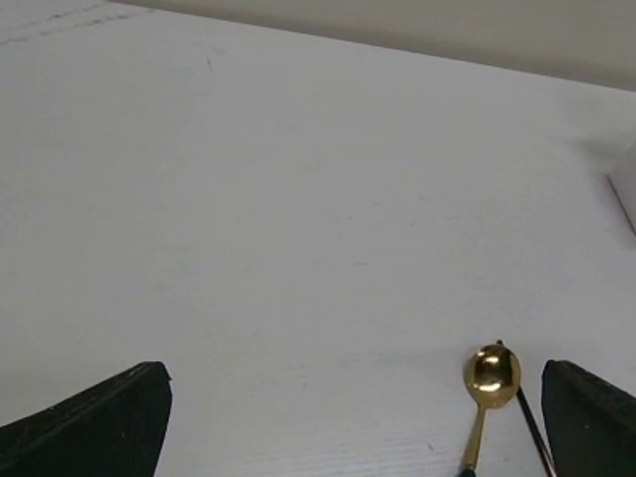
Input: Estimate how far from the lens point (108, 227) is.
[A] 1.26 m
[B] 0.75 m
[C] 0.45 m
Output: [C] 0.45 m
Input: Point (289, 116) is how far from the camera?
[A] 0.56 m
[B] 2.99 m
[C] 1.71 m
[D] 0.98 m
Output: [A] 0.56 m
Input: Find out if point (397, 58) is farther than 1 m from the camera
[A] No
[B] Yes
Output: [A] No
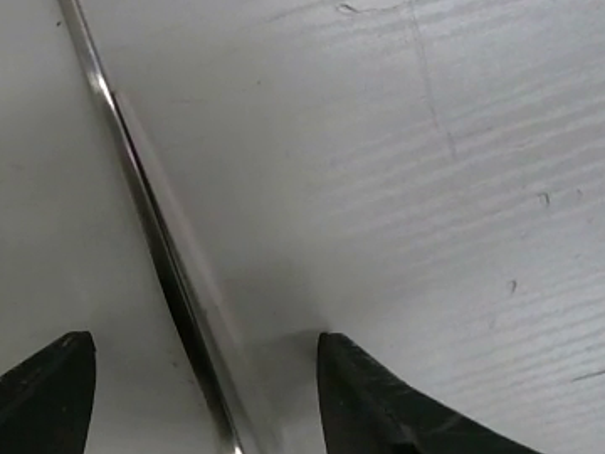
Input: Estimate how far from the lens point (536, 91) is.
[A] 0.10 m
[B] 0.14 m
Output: [B] 0.14 m
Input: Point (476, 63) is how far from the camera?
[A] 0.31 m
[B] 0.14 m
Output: [B] 0.14 m
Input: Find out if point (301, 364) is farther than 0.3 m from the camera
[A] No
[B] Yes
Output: [A] No
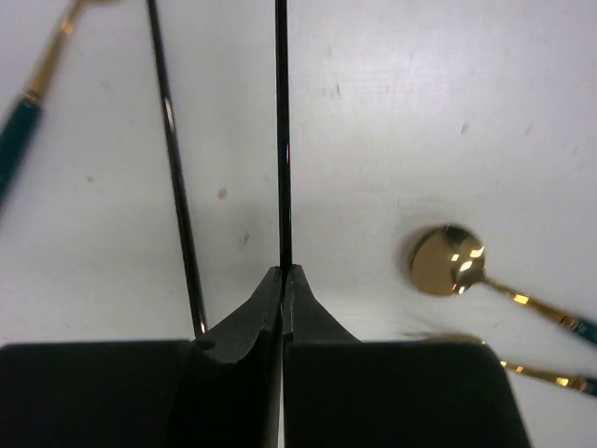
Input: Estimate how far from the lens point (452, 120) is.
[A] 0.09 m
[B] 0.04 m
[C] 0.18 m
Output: [C] 0.18 m
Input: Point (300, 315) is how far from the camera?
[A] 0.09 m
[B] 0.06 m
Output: [A] 0.09 m
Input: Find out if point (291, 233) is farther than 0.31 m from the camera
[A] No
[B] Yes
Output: [A] No
